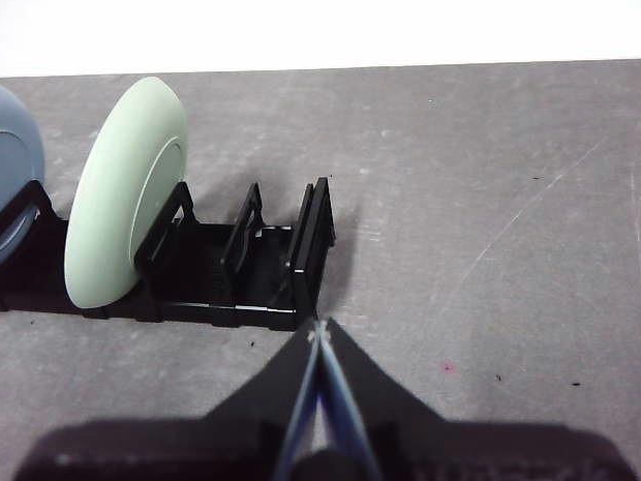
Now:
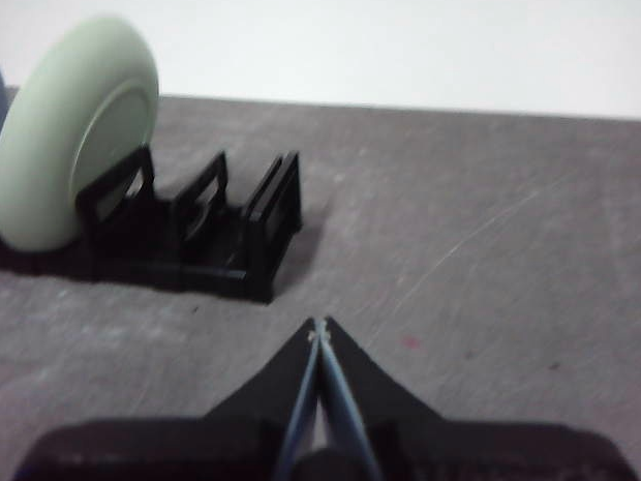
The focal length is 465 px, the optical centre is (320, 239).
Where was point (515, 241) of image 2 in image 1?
[540, 240]
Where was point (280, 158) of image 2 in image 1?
[312, 188]
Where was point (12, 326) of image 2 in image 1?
[100, 374]
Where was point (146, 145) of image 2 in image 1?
[182, 179]
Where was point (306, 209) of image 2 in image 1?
[336, 218]
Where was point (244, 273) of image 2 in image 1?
[293, 311]
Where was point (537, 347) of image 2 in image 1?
[561, 363]
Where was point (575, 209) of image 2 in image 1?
[600, 193]
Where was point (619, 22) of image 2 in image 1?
out of view
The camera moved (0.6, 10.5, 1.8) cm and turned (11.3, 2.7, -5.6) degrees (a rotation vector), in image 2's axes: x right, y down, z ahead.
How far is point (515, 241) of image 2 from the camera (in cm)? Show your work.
In image 1: (540, 240)
Lens distortion: small
Corrected for the turn = (540, 240) rotated by (-11.3, -2.7, 5.6) degrees = (513, 353)
Shift in y = 353 - 241 = 112 px
Pixels from centre = 353 - 239 = 114 px
Depth = (focal length × move down - pixels from centre × move ahead) / shift = (465 × 10.5 - 114 × 1.8) / 112 = (4882.5 - 205.2) / 112 = 4677.3 / 112 = 41.8 cm
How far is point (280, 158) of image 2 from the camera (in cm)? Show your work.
In image 1: (312, 188)
Lens distortion: small
Corrected for the turn = (312, 188) rotated by (-11.3, -2.7, 5.6) degrees = (291, 278)
Shift in y = 278 - 158 = 120 px
Pixels from centre = 278 - 239 = 39 px
Depth = (focal length × move down - pixels from centre × move ahead) / shift = (465 × 10.5 - 39 × 1.8) / 120 = (4882.5 - 70.2) / 120 = 4812.3 / 120 = 40.1 cm
